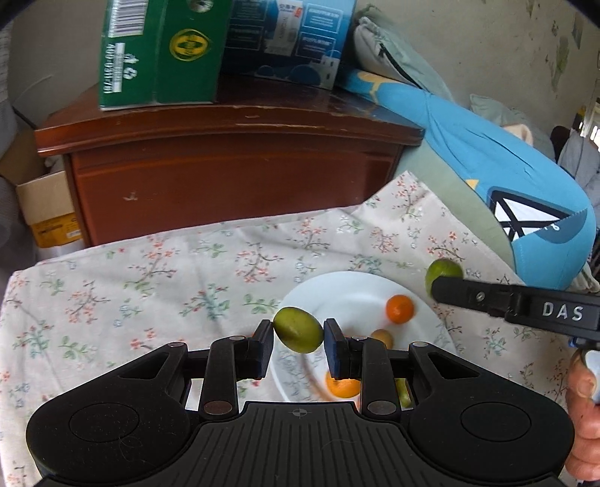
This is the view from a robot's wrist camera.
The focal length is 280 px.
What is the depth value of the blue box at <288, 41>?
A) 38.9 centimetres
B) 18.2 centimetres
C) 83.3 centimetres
A
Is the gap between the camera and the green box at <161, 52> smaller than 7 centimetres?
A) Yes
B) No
B
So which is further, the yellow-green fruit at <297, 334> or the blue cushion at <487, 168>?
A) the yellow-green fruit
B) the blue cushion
B
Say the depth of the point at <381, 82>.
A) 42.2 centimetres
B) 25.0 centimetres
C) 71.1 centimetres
A
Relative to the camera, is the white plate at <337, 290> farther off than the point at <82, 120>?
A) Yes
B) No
A
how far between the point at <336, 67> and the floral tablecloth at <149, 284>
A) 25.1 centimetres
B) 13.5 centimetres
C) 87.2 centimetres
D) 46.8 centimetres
D
